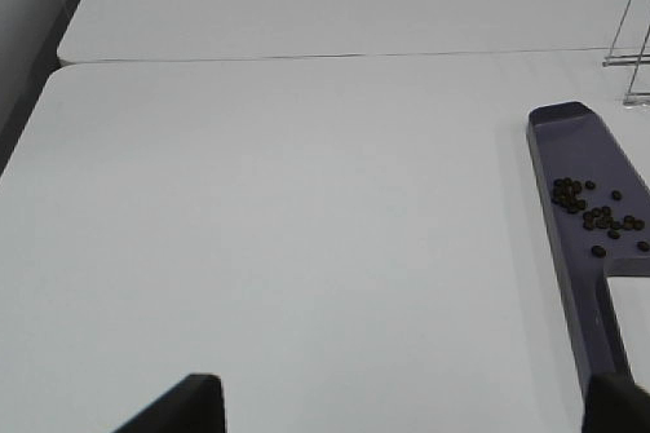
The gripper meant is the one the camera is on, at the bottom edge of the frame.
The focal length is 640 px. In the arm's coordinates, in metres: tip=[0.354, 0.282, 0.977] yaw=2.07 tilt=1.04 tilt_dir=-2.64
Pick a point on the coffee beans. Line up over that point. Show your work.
Coffee beans: at (597, 215)
Going straight down, the gripper lands: below the image
Offset right in the image ≈ 0.164 m
Offset up in the image ≈ 0.297 m
Image right, in the arm's axes = (cos(yaw), sin(yaw)) = (cos(2.07), sin(2.07)) = (-0.479, 0.878)
Image up, in the arm's axes = (-sin(yaw), cos(yaw)) = (-0.878, -0.479)
Move = offset right * image right + offset up * image up = 0.164 * (-0.479, 0.878) + 0.297 * (-0.878, -0.479) = (-0.339, 0.002) m
New position = tip + move = (0.354, 0.282) + (-0.339, 0.002) = (0.015, 0.284) m
Length of the move = sqrt((-0.339)^2 + 0.002^2) = 0.339 m
Lined up already (within 0.02 m)? 0.339 >= 0.02, so no
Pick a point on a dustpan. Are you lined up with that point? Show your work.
Dustpan: at (601, 246)
Going straight down, the gripper lands: below the image
Offset right in the image ≈ 0.161 m
Offset up in the image ≈ 0.263 m
Image right, in the arm's axes = (cos(yaw), sin(yaw)) = (cos(2.07), sin(2.07)) = (-0.479, 0.878)
Image up, in the arm's axes = (-sin(yaw), cos(yaw)) = (-0.878, -0.479)
Move = offset right * image right + offset up * image up = 0.161 * (-0.479, 0.878) + 0.263 * (-0.878, -0.479) = (-0.308, 0.015) m
New position = tip + move = (0.354, 0.282) + (-0.308, 0.015) = (0.046, 0.297) m
Length of the move = sqrt((-0.308)^2 + 0.015^2) = 0.308 m
Lined up (within 0.02 m)? 0.308 >= 0.02, so no
